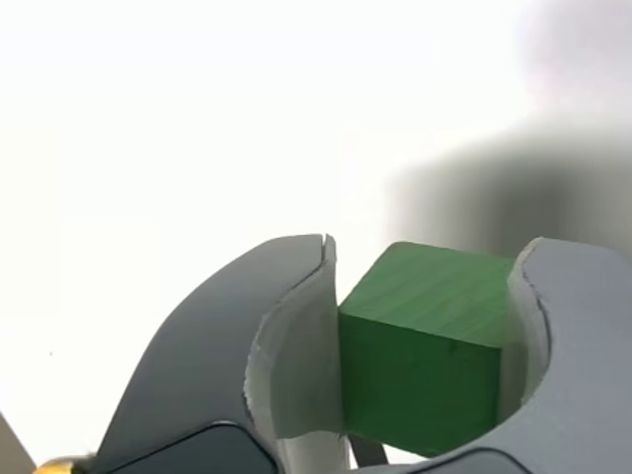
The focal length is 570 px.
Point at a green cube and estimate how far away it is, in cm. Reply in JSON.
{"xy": [424, 347], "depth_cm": 11.3}
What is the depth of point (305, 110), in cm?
23.6
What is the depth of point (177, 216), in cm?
28.4
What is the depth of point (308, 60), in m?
0.225
